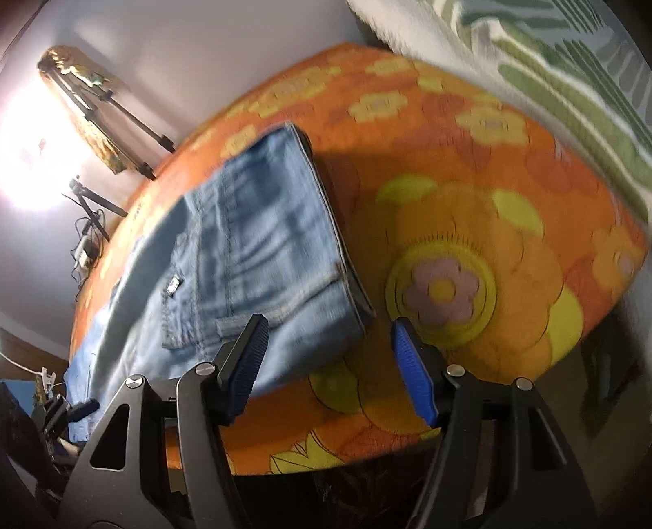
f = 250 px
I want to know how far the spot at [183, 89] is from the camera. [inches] 15.8 inches
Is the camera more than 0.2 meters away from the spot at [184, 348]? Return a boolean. False
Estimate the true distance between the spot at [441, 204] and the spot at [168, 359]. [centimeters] 22.4 centimeters
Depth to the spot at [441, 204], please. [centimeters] 14.9 centimeters
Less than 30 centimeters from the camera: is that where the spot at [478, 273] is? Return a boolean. True
